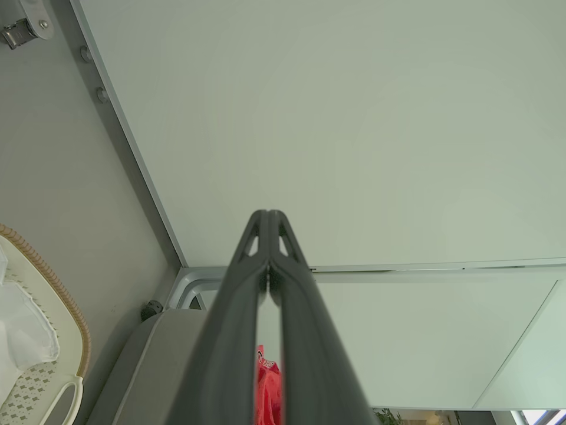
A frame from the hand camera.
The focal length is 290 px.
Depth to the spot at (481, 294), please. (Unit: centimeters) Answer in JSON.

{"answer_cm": 94.7}

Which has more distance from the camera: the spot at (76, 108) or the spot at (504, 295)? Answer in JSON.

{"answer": "spot at (504, 295)"}

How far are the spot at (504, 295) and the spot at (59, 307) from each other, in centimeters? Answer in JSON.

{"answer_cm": 117.4}

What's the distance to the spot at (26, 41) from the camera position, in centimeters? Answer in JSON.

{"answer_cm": 42.0}

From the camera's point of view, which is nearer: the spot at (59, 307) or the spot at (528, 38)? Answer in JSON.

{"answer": "spot at (59, 307)"}

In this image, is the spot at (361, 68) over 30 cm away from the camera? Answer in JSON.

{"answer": true}

